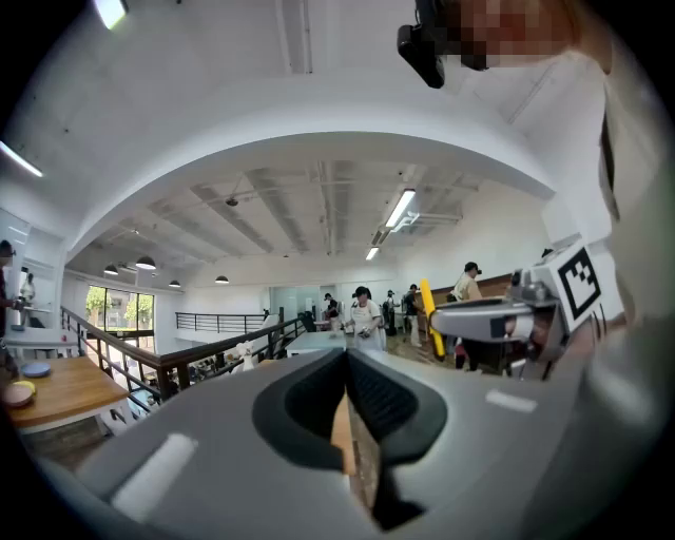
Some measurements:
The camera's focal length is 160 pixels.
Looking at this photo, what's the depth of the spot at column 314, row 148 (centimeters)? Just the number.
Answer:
80.9
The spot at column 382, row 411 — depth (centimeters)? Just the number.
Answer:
6.5
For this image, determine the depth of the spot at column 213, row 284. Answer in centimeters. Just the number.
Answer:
576.5
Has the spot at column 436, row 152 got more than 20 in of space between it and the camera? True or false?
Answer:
true
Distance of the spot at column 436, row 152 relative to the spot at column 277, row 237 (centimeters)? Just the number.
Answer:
543.4
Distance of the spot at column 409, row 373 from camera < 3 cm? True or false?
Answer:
false
